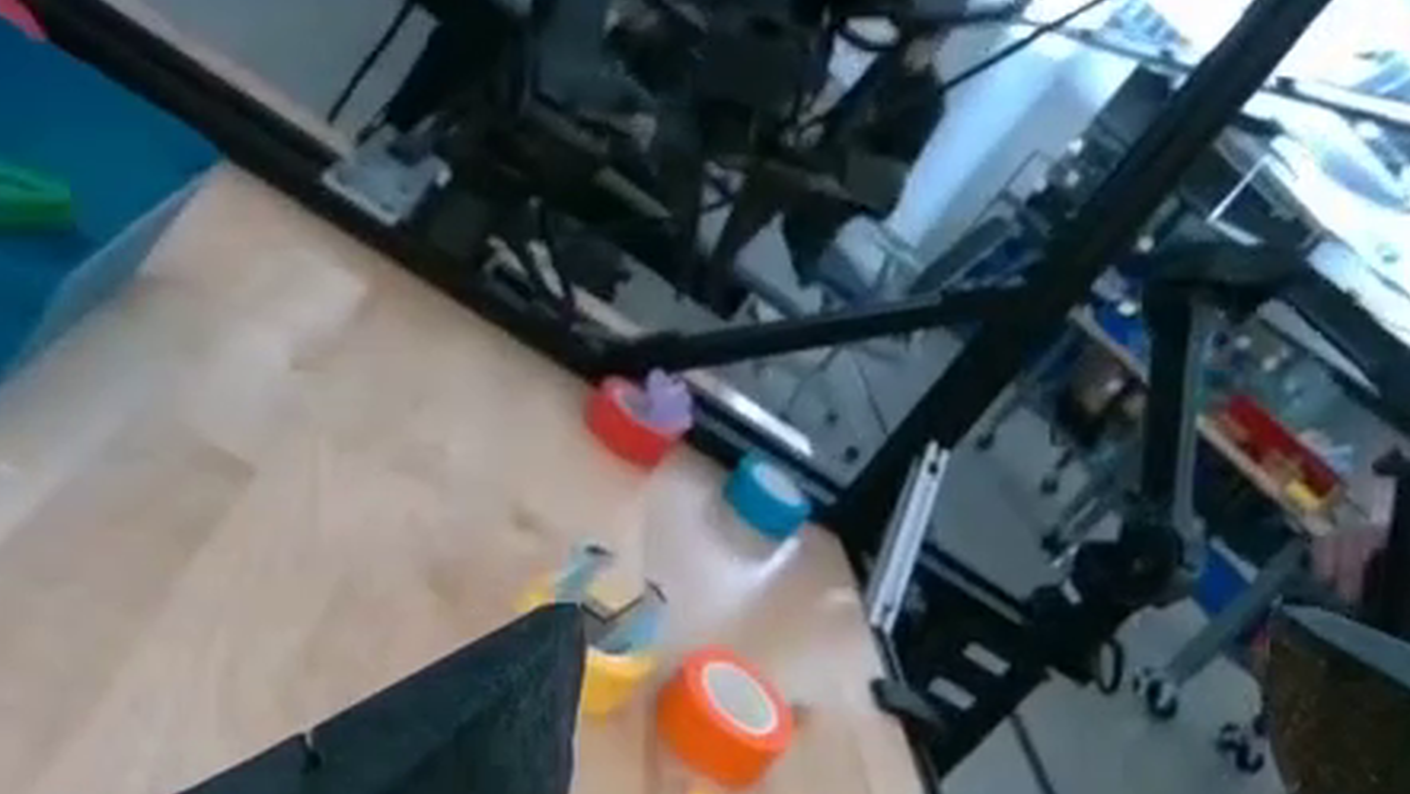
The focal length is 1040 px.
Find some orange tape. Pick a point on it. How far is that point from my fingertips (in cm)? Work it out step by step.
Where the fingertips would meet: at (914, 638), depth ≈ 11.0 cm
Orange tape: at (722, 712), depth ≈ 45.6 cm
Ahead = object depth − fingertip depth = 45.6 − 11.0 = 34.6 cm
Right of the fingertips ≈ -5.3 cm
Down from the fingertips ≈ 9.3 cm
Total distance = √(ahead² + right² + down²) = √(34.6² + (-5.3)² + 9.3²) = 36.2 cm
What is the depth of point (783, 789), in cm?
48.5
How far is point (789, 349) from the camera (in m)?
0.749
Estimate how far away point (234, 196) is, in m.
0.596
